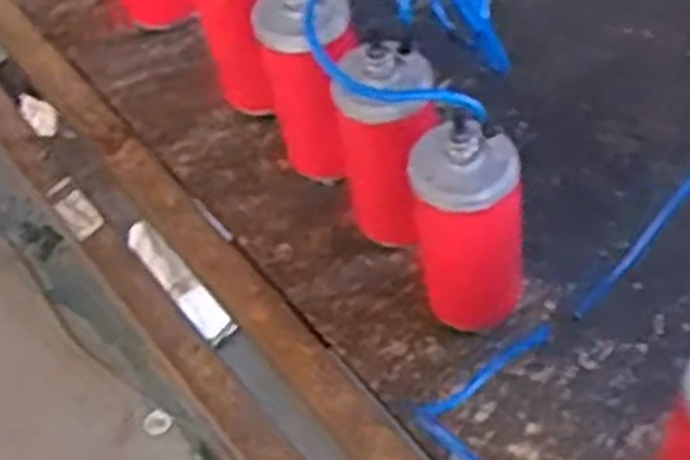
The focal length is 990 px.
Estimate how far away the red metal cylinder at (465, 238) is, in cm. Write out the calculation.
Edge pixels: (458, 120), (482, 330)
Actual size: about 15.8 cm
Size in pixels = sqrt((482 - 458)^2 + (330 - 120)^2) = 211 px
Depth = focal length * actual size / size in pixels = 990 * 15.8 / 211 = 74.1 cm
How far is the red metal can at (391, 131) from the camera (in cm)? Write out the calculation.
Edge pixels: (378, 42), (403, 248)
Actual size: about 16.4 cm
Size in pixels = sqrt((403 - 378)^2 + (248 - 42)^2) = 208 px
Depth = focal length * actual size / size in pixels = 990 * 16.4 / 208 = 78.1 cm
